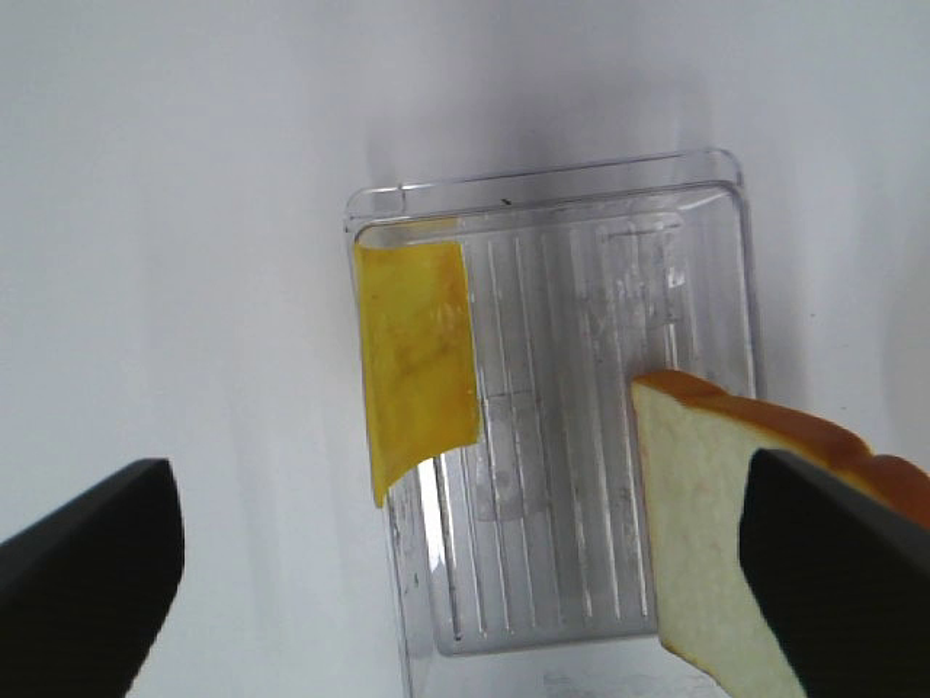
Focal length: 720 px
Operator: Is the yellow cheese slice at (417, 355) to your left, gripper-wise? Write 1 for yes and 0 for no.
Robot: 1
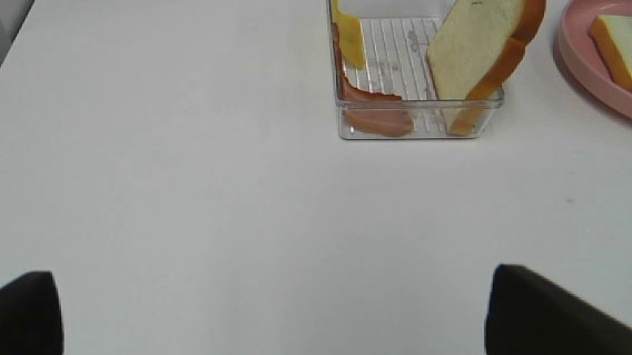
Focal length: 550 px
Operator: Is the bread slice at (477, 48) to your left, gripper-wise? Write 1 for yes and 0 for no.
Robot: 0
